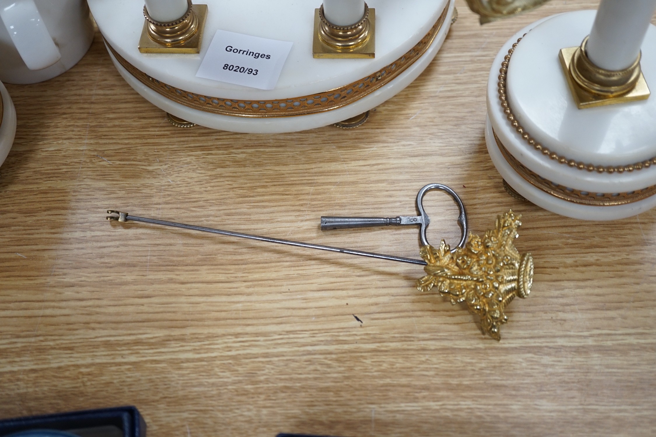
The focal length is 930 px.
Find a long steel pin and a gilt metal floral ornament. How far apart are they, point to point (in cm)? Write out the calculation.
Long steel pin: pixel (259, 238), depth: about 47.6 cm
Gilt metal floral ornament: pixel (481, 273), depth: about 44.6 cm
Difference in the image plane: about 11.0 cm
Depth difference = 47.6 - 44.6 = 3.0 cm
Total distance = sqrt(difference in the image plane^2 + depth difference^2) = sqrt(11.0^2 + 3.0^2) = 11.4 cm
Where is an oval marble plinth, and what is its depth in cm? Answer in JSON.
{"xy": [296, 120], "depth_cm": 49.5}
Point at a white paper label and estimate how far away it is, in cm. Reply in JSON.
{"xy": [244, 59], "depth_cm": 48.7}
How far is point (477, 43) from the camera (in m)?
0.542
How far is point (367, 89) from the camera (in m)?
0.495
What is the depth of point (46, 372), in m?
0.460
